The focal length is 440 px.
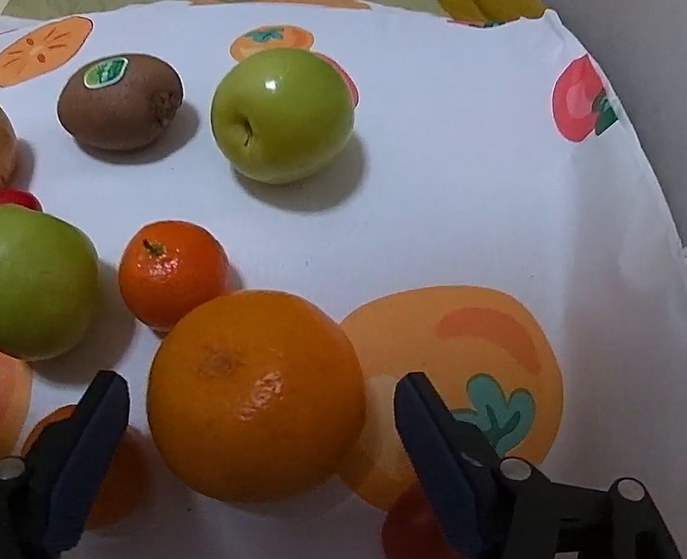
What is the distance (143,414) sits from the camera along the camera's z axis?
130mm

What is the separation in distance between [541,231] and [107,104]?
192mm

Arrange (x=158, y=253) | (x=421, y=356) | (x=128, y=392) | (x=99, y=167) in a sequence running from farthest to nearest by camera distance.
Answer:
1. (x=99, y=167)
2. (x=421, y=356)
3. (x=158, y=253)
4. (x=128, y=392)

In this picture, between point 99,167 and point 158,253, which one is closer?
point 158,253

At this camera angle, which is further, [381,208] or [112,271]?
[381,208]

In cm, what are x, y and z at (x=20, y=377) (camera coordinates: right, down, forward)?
(-11.7, 3.8, 12.8)

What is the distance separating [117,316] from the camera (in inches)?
5.68

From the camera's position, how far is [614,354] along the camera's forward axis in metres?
0.12

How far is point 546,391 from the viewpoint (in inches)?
5.78

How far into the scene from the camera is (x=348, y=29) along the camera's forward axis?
0.778 feet

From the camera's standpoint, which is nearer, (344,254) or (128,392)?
(128,392)

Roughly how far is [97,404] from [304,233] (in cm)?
10.3

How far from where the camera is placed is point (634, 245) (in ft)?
0.42

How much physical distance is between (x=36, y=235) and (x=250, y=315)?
7.0cm

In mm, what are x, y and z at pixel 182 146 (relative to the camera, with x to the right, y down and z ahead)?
(-72, -61, 184)

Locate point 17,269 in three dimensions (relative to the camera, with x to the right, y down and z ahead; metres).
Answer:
(-0.091, -0.002, 0.099)

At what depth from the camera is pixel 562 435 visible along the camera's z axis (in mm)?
137

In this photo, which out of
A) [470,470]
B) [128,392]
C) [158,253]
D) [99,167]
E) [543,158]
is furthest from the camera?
[543,158]

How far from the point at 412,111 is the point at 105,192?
0.15 meters

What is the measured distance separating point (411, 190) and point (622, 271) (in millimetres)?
93

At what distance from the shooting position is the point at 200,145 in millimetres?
184

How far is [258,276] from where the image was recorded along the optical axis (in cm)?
15.7

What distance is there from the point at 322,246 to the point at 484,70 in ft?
0.51
